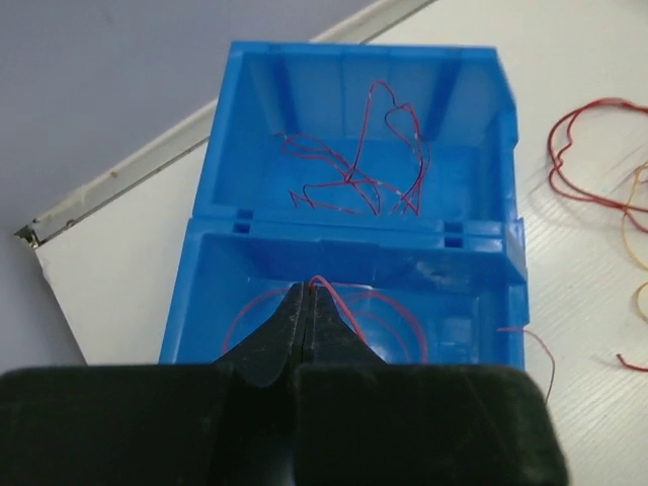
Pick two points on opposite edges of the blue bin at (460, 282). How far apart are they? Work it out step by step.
Actual span ≈ 24.3 cm
Opposite edges: (175, 290), (526, 295)
Apparent span = √((526 - 175)² + (295 - 290)²) = 351 px
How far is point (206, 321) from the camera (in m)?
0.270
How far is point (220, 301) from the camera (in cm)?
29.2
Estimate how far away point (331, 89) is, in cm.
33.5
